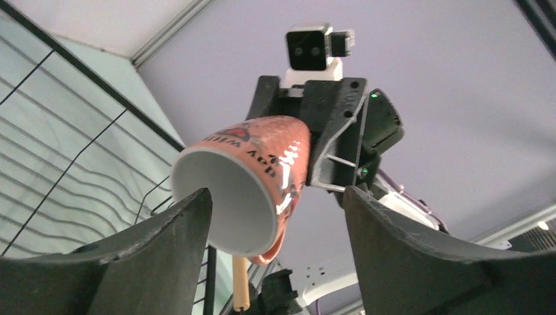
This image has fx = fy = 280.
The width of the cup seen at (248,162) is 7 cm.
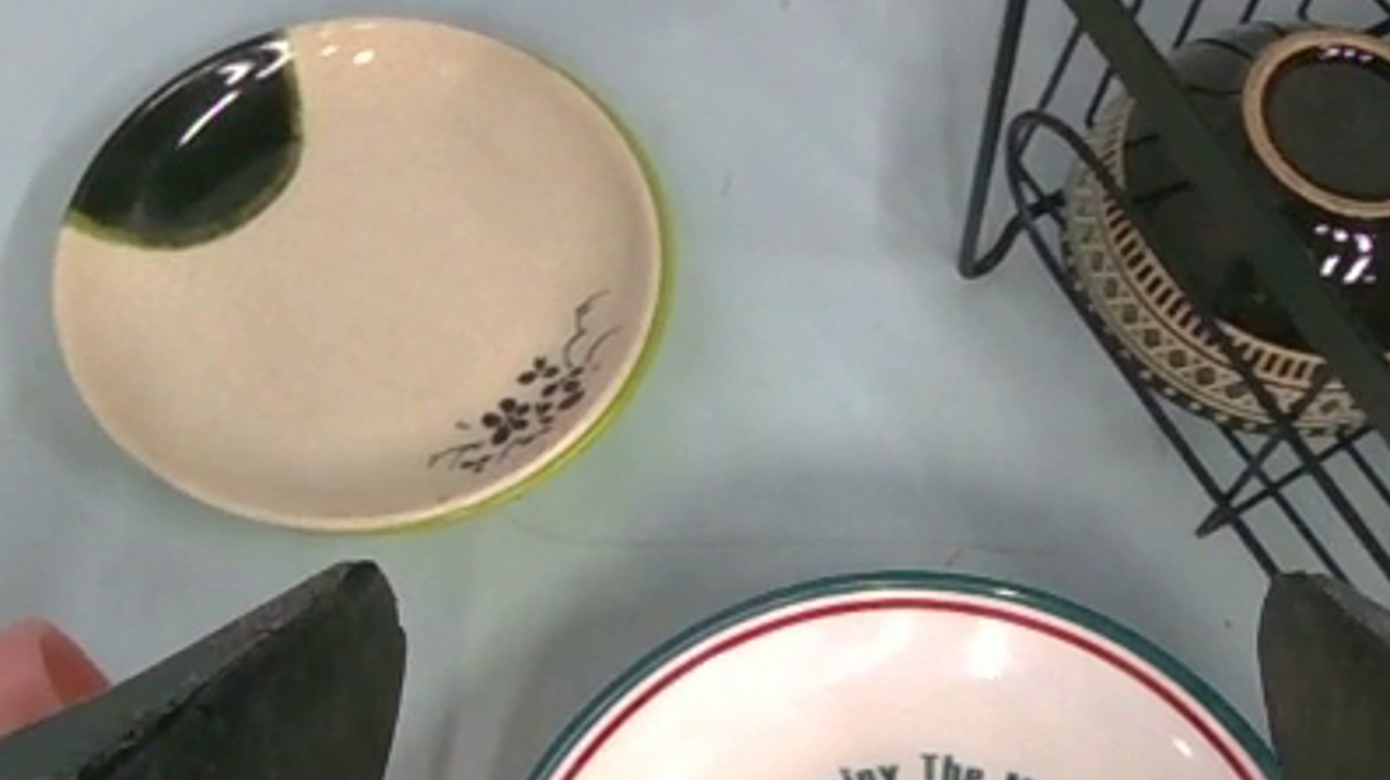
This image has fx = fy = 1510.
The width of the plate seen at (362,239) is 15 cm.
